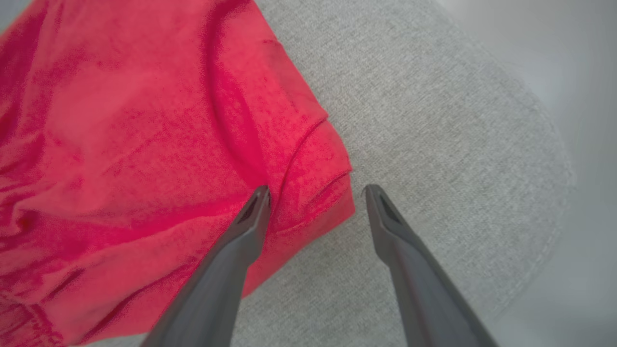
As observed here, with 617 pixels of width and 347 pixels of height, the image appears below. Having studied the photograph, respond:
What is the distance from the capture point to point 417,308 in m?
0.061

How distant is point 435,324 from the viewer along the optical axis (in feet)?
0.183
